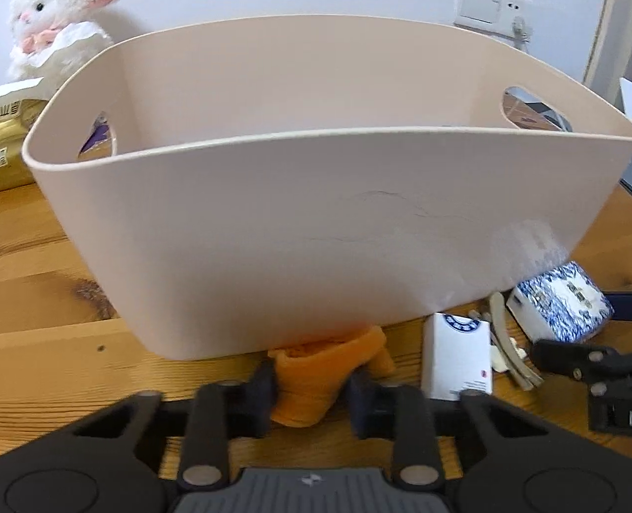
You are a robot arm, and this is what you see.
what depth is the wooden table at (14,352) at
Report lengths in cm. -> 15.7 cm
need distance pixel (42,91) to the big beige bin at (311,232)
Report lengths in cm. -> 32.2 cm
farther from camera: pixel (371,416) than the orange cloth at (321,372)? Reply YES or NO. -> NO
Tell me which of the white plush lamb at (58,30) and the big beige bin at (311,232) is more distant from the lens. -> The white plush lamb
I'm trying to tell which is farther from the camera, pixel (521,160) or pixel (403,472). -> Pixel (521,160)
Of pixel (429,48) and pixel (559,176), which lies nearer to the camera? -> Pixel (559,176)
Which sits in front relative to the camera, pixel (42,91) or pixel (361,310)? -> Pixel (361,310)
